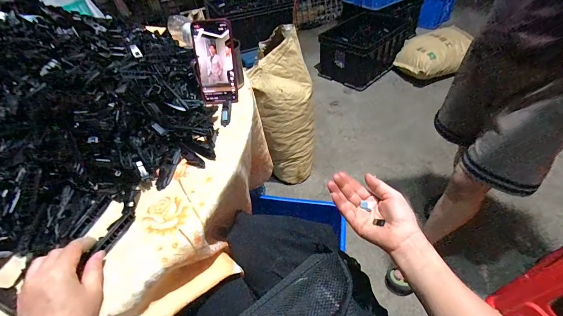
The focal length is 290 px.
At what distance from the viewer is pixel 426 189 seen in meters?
1.439

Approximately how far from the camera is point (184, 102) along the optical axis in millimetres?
551

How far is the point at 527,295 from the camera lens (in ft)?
2.914

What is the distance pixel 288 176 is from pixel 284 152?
15.5 centimetres

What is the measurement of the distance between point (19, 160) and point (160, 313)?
0.938 ft

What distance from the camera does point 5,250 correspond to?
0.369m

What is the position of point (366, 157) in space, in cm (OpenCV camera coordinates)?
(46.9, -0.3, 160.1)

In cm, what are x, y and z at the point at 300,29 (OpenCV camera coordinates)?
(18.1, -119.2, 268.7)

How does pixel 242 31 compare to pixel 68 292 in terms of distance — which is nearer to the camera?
pixel 68 292

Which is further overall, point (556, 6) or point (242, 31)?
point (242, 31)

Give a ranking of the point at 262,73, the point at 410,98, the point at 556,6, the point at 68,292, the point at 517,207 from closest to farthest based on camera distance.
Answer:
the point at 68,292 → the point at 556,6 → the point at 262,73 → the point at 517,207 → the point at 410,98

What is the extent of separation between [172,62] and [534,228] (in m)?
1.521

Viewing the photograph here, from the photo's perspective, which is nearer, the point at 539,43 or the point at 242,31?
the point at 539,43

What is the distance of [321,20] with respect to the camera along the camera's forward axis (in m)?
2.673

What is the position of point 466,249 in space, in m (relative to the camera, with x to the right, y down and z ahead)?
(0.730, 0.362, 1.139)

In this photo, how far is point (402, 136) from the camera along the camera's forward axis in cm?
169.4

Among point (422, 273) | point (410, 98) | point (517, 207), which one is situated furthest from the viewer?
point (410, 98)

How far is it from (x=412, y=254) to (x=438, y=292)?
0.173 ft

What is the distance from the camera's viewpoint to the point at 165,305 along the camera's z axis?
0.378 metres

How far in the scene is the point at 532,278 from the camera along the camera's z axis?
871 millimetres

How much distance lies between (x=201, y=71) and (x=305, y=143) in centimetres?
83.1

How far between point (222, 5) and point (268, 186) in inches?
54.57

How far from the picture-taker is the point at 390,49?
196.8 cm
